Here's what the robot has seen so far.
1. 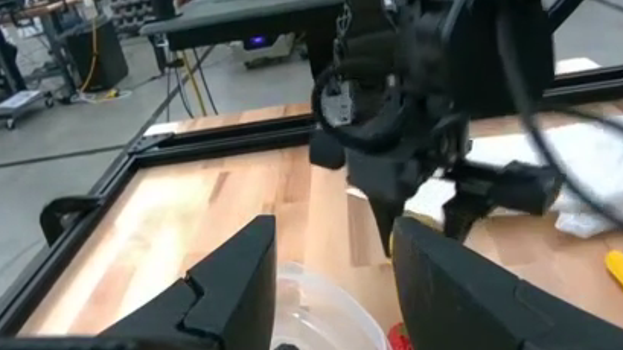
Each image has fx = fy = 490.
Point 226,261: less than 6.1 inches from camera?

Yes

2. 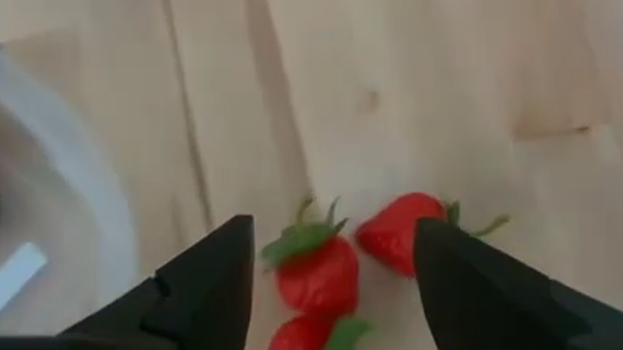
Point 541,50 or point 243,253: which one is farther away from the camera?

point 541,50

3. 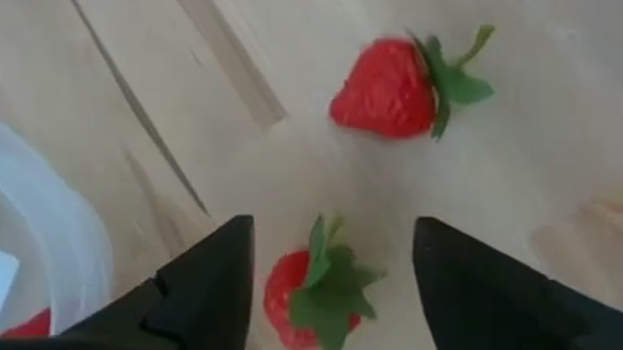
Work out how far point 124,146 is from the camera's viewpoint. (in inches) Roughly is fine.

7

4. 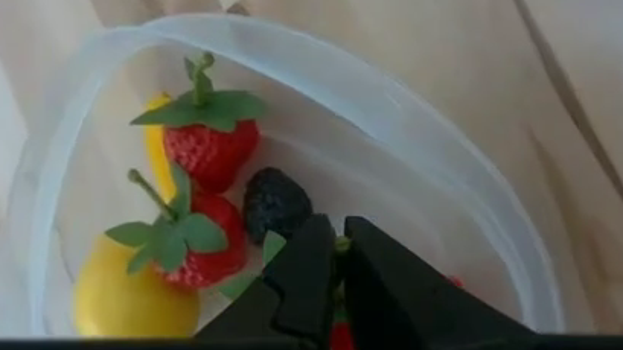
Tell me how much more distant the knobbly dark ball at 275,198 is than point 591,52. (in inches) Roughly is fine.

1

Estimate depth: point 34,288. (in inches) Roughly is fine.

10

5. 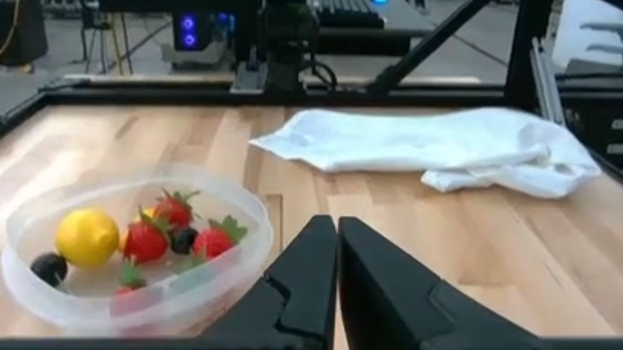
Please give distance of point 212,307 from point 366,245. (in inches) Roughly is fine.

10

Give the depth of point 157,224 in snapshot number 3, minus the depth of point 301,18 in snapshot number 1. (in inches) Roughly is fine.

-30

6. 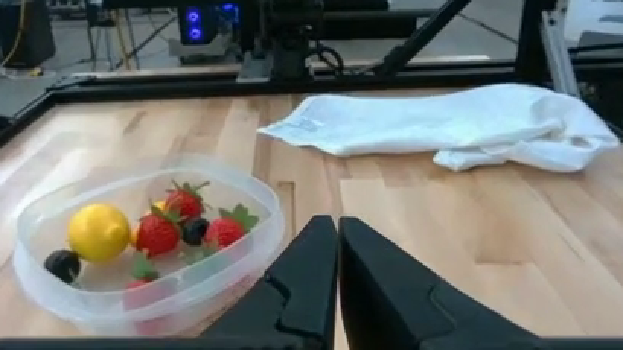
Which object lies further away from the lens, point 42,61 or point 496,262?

point 42,61

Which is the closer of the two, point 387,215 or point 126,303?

point 126,303

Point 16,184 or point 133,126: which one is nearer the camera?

point 16,184

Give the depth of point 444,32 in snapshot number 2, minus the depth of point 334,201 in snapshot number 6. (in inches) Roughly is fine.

-10

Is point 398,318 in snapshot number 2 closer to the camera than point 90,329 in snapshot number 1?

Yes

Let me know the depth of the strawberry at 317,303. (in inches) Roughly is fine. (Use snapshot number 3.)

6

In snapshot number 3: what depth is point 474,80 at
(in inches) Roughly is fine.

6

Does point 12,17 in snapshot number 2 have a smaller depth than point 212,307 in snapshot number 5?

Yes

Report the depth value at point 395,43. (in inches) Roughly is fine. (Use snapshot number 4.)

6

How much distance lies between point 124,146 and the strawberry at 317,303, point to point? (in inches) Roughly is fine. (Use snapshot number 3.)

4

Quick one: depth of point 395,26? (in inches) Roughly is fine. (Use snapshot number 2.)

9

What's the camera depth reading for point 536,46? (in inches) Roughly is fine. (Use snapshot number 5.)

29

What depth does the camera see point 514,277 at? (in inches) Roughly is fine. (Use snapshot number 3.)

3

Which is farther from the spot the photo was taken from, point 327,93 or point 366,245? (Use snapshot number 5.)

point 327,93

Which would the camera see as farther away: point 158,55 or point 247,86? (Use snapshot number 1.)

point 247,86

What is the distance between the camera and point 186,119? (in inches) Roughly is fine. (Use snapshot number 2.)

8

